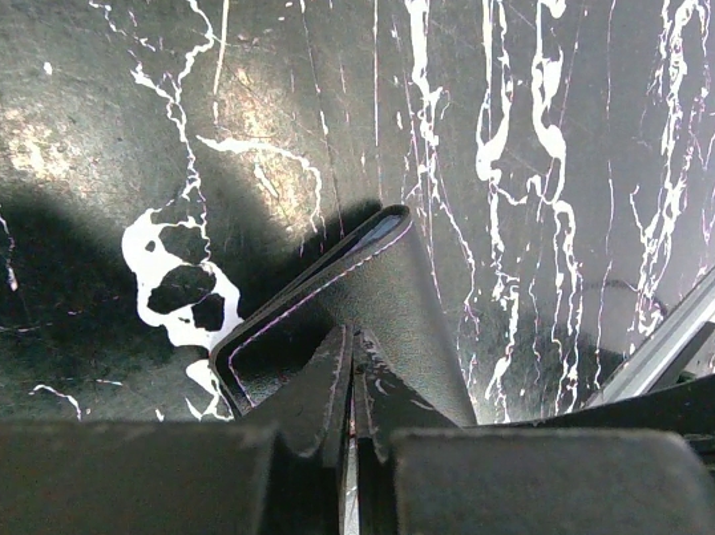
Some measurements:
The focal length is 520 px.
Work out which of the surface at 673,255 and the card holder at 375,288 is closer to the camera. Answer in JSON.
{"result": "card holder at 375,288"}
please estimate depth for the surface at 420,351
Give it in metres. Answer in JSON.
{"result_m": 0.180}
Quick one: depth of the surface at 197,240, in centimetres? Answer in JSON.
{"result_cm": 13.0}
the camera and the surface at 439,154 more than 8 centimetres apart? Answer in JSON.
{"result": true}
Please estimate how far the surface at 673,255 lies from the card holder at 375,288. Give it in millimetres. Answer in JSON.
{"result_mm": 300}
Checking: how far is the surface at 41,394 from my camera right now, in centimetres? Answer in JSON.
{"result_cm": 11.3}
